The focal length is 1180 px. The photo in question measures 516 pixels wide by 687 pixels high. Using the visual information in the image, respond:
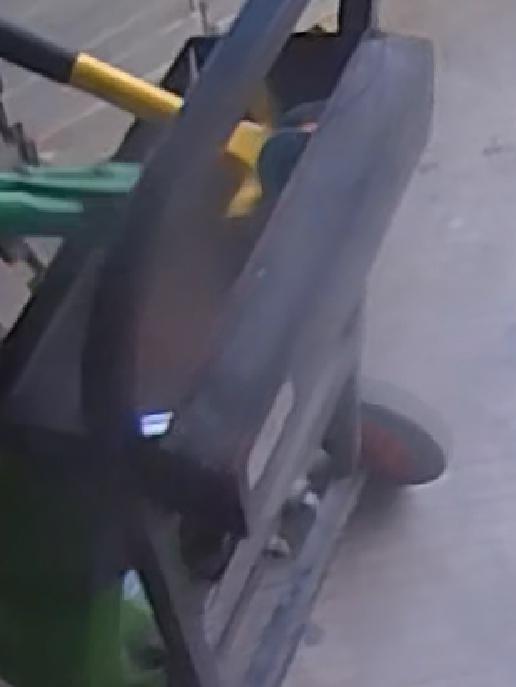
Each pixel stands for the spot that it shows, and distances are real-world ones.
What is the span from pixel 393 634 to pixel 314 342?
900 millimetres

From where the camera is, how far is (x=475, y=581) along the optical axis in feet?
5.226

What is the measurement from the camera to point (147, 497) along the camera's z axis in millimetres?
815

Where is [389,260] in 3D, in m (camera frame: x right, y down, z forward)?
(0.214, -0.132, 1.923)

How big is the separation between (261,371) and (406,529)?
38.57 inches

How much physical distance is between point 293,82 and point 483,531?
2.928 ft

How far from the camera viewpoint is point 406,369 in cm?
179.2

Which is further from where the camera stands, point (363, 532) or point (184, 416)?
point (363, 532)

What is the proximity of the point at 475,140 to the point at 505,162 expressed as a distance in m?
0.065

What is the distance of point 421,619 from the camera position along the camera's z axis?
1.553m

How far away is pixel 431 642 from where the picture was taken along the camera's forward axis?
1532 mm

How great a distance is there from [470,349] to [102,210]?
1.146 m

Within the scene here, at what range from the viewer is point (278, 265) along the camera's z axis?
2.552 ft

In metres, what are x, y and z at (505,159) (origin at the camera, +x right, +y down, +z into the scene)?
(0.420, -0.311, 2.022)

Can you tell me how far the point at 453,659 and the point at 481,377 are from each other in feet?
1.484

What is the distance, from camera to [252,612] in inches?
58.61

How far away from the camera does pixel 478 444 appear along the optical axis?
1705 millimetres

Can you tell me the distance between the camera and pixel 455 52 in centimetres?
216.5

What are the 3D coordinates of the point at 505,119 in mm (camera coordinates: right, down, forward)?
(428, -386, 2066)
